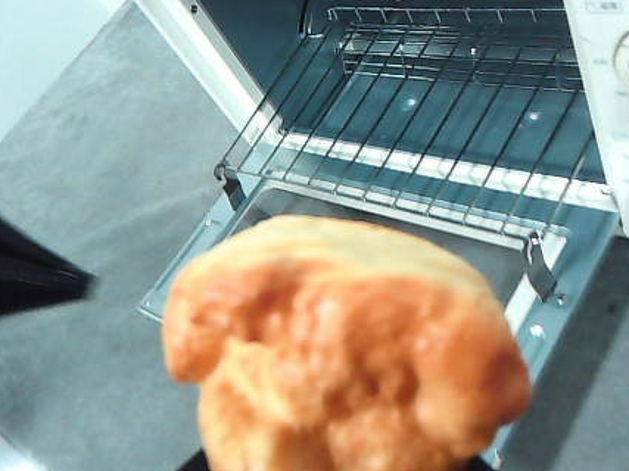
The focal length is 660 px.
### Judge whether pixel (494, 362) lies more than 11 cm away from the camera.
No

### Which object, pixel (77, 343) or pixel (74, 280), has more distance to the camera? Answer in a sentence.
As for pixel (77, 343) and pixel (74, 280), the farther away is pixel (77, 343).

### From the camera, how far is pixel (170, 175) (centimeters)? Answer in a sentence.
Seen from the camera, pixel (170, 175) lies at a depth of 65.2 cm.

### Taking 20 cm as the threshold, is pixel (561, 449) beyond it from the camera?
Yes

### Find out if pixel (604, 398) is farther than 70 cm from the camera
No

